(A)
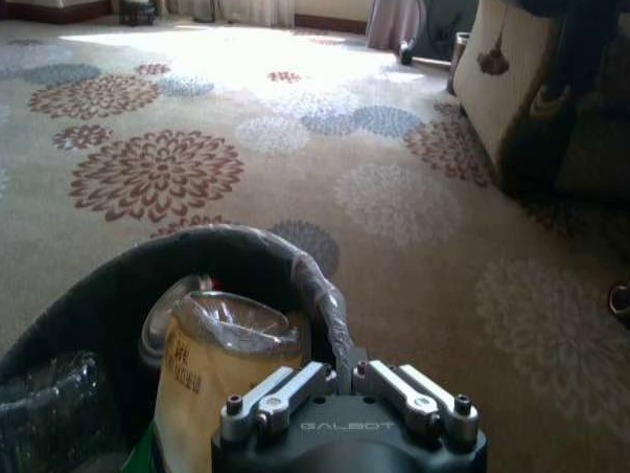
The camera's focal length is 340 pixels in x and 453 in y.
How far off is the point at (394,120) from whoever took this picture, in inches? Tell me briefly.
Maybe 68.6 inches.
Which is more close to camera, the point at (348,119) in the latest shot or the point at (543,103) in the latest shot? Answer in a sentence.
The nearer one is the point at (543,103) in the latest shot.
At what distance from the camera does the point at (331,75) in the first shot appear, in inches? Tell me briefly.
Close to 89.2 inches.
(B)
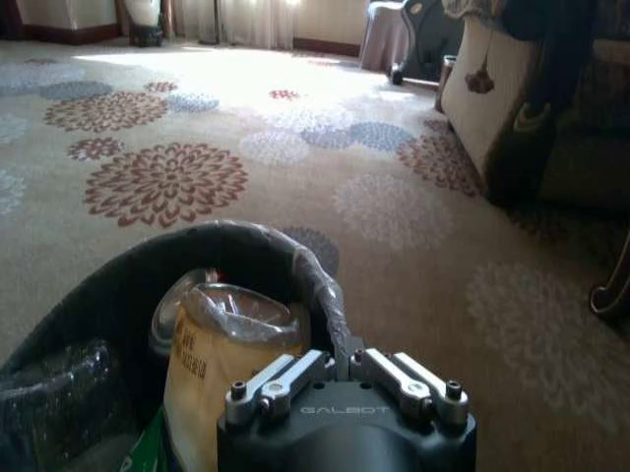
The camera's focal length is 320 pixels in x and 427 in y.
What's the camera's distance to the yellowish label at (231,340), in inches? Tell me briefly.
Roughly 6.2 inches.
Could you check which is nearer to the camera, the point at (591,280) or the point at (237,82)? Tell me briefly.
The point at (591,280) is the nearer one.
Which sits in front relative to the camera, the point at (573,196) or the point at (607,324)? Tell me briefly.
That's the point at (607,324).
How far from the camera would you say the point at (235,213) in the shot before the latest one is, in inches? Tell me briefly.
Around 42.0 inches.
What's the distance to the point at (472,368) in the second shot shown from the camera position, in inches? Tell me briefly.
Roughly 28.3 inches from the viewpoint.
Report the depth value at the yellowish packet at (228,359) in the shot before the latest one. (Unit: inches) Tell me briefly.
Roughly 6.1 inches from the viewpoint.
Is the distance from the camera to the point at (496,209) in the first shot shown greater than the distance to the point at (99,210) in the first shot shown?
yes
